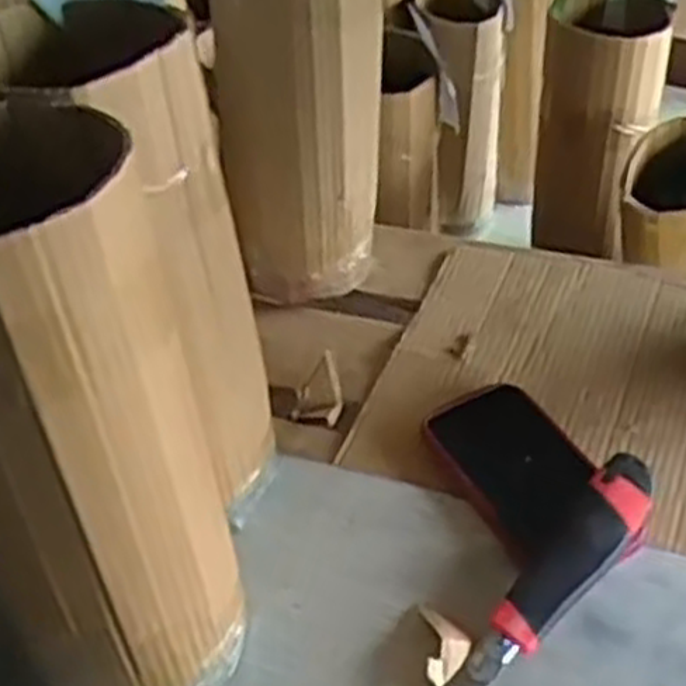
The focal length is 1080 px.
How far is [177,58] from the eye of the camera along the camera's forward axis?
19.93 inches

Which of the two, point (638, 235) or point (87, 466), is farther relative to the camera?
point (638, 235)

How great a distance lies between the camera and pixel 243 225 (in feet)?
2.624

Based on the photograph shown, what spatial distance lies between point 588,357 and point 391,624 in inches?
9.80

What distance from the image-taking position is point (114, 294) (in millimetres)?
428

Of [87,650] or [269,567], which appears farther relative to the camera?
[269,567]

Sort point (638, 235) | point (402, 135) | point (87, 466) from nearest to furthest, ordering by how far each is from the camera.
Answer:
point (87, 466) < point (638, 235) < point (402, 135)

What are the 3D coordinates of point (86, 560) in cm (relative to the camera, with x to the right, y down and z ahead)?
(-11.6, 9.9, 49.1)

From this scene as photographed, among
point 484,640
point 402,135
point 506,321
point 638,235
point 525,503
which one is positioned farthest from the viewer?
point 402,135

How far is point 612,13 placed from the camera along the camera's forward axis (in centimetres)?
110.0

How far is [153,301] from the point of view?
45.6 cm

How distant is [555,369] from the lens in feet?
2.456

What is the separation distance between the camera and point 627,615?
0.600 metres

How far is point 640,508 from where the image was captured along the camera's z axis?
615mm

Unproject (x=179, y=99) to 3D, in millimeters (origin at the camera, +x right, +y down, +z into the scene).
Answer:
(-78, -116, 517)

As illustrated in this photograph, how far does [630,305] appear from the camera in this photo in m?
0.797

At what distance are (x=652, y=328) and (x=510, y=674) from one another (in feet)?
1.034

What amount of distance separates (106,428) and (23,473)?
0.042 m

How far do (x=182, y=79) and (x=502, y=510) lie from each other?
0.318m

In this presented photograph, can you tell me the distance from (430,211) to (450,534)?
662 millimetres

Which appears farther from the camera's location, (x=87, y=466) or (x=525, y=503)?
(x=525, y=503)

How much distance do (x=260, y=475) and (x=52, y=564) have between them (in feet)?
0.711

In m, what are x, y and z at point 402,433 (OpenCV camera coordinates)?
(0.041, 0.062, 0.729)
